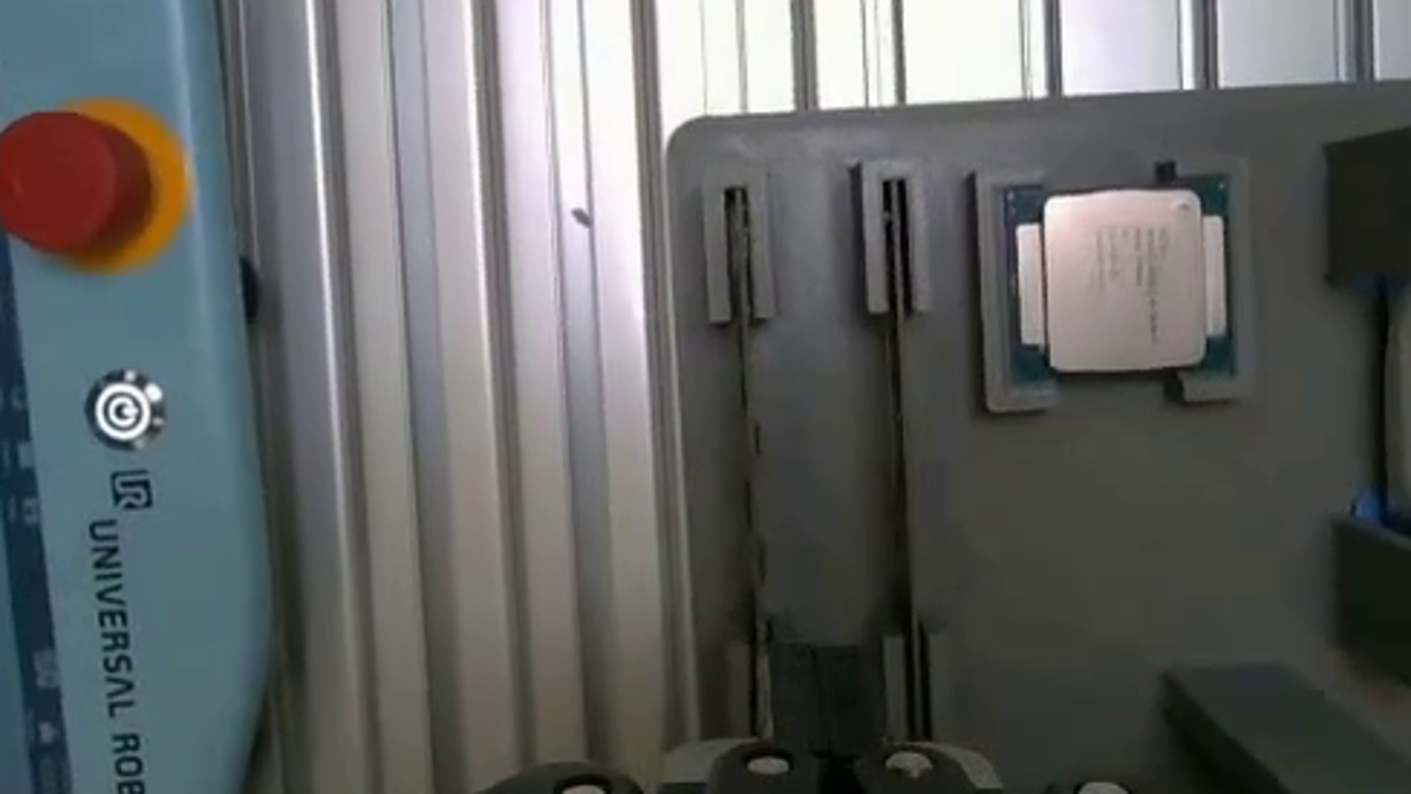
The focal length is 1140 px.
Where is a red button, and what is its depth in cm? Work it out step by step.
Pixel: (67, 177)
Opposite edges: (69, 114), (69, 252)
Size in pixels = 252 − 114 = 138 px
Real size ≈ 2.8 cm
Distance from the camera = focal length × real size / size in pixels = 1140 × 2.8 / 138 = 23.1 cm
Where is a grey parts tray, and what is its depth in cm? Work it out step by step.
Pixel: (1086, 544)
Opposite edges: (688, 467), (1371, 451)
Size in pixels = √((1371 − 688)² + (467 − 451)²) = 683 px
Real size ≈ 17.0 cm
Distance from the camera = focal length × real size / size in pixels = 1140 × 17.0 / 683 = 28.4 cm
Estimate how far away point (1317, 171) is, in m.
0.278
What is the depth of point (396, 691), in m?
0.294
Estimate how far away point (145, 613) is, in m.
0.253
